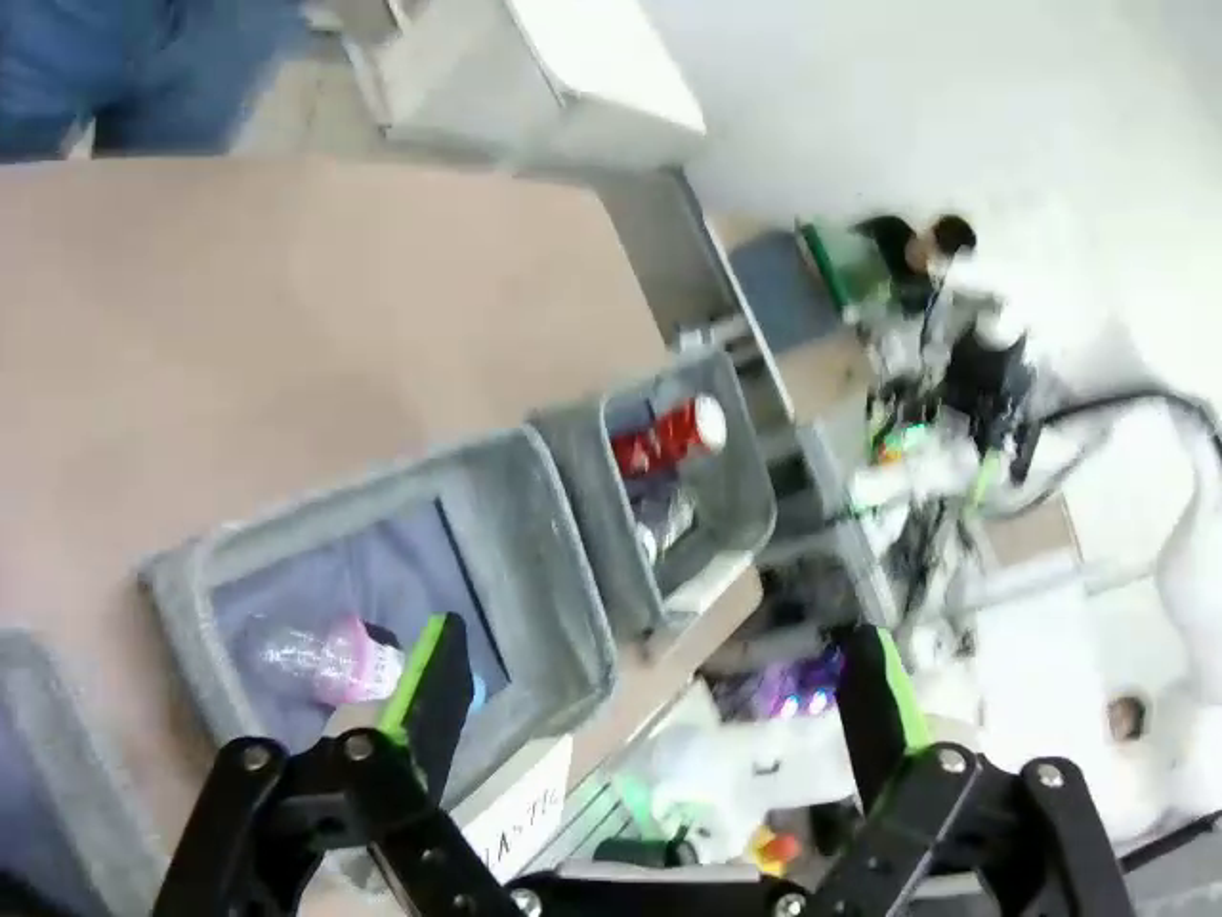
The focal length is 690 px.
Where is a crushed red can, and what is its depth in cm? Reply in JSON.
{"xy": [690, 428], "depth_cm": 67.9}
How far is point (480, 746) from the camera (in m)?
0.491
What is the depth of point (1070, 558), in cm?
145.6
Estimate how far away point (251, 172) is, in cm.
49.2
